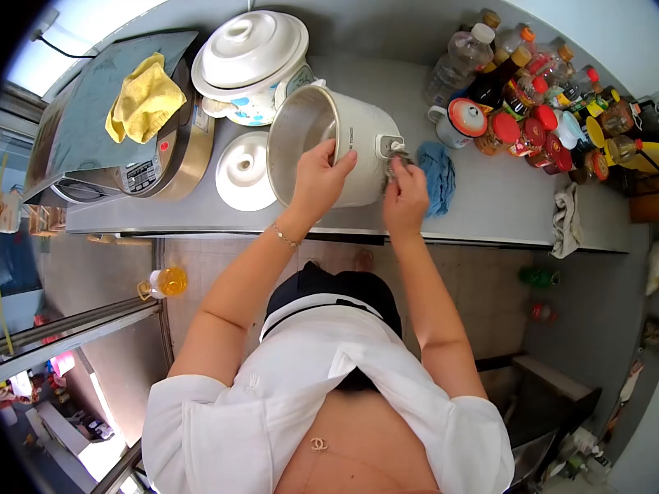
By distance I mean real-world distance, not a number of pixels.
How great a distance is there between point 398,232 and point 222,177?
40.9cm

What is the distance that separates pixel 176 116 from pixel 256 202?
0.856ft

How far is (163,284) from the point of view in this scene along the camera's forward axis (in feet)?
4.153

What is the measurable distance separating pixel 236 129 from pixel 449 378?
635 millimetres

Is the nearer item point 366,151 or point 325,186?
point 325,186

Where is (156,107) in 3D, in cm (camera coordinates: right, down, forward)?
(-30.9, -23.9, 31.5)

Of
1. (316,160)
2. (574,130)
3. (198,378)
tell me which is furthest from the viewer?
(574,130)

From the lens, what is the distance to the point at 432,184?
0.485 m

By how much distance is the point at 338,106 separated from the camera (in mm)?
297

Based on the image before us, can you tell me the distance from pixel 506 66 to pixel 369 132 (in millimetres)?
341

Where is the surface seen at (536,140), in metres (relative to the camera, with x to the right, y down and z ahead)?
(0.476, -0.258, 0.408)

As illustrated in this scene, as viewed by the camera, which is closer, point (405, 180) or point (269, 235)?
point (269, 235)

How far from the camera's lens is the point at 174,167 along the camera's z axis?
0.387m

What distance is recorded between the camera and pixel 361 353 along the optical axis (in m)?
0.234

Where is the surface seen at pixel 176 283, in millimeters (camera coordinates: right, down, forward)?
(-929, 212, 1321)

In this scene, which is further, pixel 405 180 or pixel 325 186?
pixel 405 180

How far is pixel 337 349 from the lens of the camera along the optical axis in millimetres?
234

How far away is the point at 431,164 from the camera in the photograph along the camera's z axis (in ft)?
1.588

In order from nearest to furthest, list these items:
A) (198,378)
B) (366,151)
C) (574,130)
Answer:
(198,378) < (366,151) < (574,130)

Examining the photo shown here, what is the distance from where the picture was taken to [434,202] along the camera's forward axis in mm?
498

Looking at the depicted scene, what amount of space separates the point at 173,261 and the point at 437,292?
60.83 inches

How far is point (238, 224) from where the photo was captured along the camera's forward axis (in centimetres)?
57.6

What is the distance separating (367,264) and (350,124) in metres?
1.046
